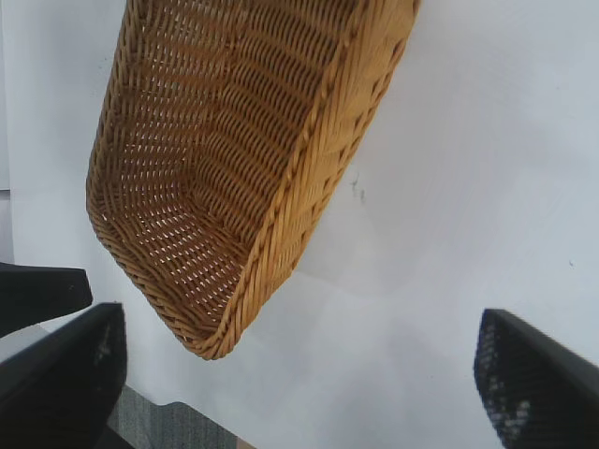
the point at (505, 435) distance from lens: 10.8 cm
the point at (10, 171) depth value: 62.2 cm
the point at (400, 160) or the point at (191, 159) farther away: the point at (191, 159)
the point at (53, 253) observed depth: 57.0 cm
